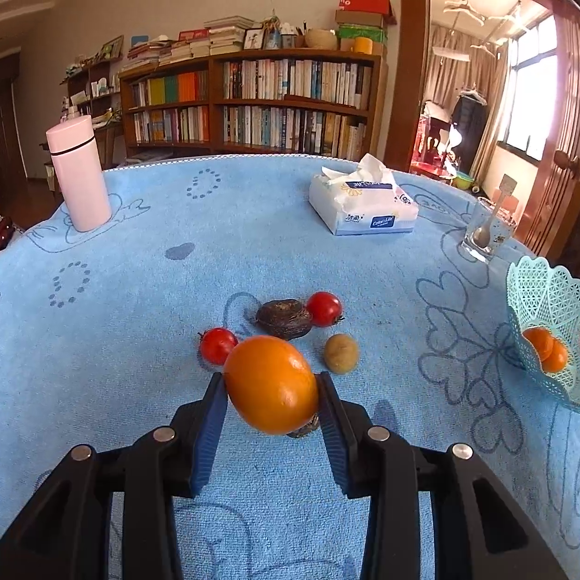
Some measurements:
If the robot picked up the pink flask, it would carry it to the tissue pack by moving it to the right in the frame.
compared to the big orange fruit at (269,380), the tissue pack is more to the right in this shot.
In this picture, the red tomato at (326,309) is positioned, with respect to the pink flask, to the right.
The red tomato at (326,309) is the target; the vertical direction the tissue pack needs to travel in the image is down.
